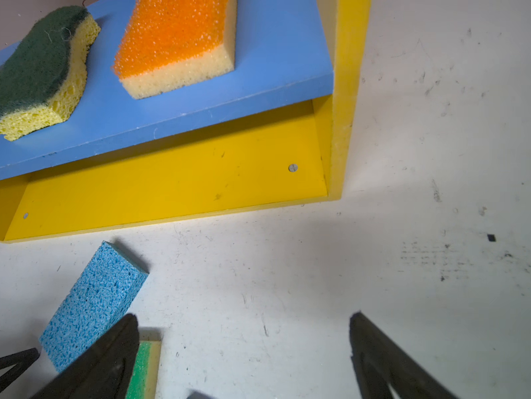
[request] From the camera's view, is it false that the grainy green sponge @ column 33, row 97 is to the right of the gripper?
[reply] yes
[request] Counting pixel columns from the left edge, does the grainy green sponge @ column 33, row 97 sit in a lower-numbered column than the orange rectangular foam sponge @ column 177, row 46?
[reply] yes
[request] First claim: the blue sponge @ column 95, row 305 is closer to the camera than the grainy green sponge @ column 33, row 97. Second claim: the grainy green sponge @ column 33, row 97 is closer to the camera than the blue sponge @ column 95, row 305. Which should be accepted, the first claim or the second claim?
[reply] the second claim
[request] From the camera's view, a person staring at the orange rectangular foam sponge @ column 177, row 46 hears 'look at the blue sponge @ column 95, row 305'. Which way do they turn, right or left?
[reply] left
[request] Advising a photographer using on-camera flash on two matching objects: which risks being overexposed, the blue sponge @ column 95, row 305 or the grainy green sponge @ column 33, row 97?
[reply] the grainy green sponge
[request] A hand reaching in from which edge of the photo is less likely to knock the blue sponge @ column 95, row 305, right or left?
[reply] right
